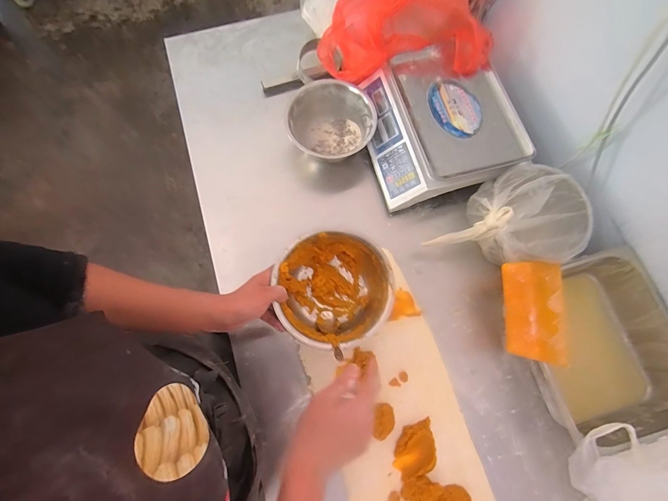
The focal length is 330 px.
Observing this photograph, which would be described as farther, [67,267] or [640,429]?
[640,429]

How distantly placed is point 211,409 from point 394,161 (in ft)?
1.982

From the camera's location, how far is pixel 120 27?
2068mm

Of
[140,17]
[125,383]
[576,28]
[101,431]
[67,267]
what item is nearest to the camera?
[101,431]

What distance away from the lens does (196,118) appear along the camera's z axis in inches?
35.55

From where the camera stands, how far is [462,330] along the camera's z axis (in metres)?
0.712

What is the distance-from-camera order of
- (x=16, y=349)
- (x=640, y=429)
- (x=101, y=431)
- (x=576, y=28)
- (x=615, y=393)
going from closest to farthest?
1. (x=16, y=349)
2. (x=101, y=431)
3. (x=640, y=429)
4. (x=615, y=393)
5. (x=576, y=28)

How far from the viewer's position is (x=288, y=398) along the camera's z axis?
0.676m

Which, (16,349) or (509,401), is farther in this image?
(509,401)

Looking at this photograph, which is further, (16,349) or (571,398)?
(571,398)

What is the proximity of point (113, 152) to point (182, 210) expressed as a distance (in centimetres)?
64.4

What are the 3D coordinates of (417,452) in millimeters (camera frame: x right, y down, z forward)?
(157, 381, 624)

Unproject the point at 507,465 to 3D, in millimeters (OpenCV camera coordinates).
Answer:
(335, 415, 640)

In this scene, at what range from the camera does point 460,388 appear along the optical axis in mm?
682

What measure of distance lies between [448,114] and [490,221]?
0.272 meters

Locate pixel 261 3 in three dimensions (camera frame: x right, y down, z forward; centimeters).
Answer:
(-46.4, -157.7, 211.4)

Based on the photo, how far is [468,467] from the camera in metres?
0.623

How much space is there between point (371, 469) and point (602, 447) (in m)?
0.400

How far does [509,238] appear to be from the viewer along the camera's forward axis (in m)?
0.642

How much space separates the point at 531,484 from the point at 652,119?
0.706 meters

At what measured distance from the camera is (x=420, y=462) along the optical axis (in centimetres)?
62.1

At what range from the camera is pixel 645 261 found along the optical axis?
2.168 feet

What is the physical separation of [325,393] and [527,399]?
48.6 cm
